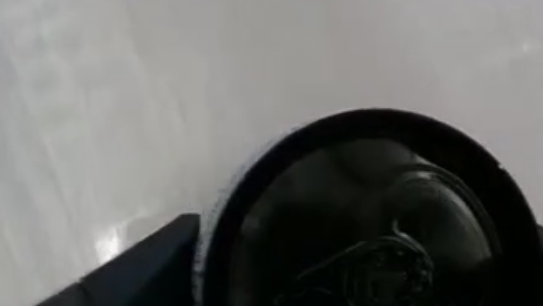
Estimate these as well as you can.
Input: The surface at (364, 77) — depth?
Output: 10.1in
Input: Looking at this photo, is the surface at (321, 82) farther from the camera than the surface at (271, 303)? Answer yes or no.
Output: yes
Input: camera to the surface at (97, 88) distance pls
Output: 9.6in
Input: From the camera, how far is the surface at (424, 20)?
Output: 10.3in
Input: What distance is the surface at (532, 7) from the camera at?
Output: 10.6in
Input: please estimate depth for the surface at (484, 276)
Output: 4.0in
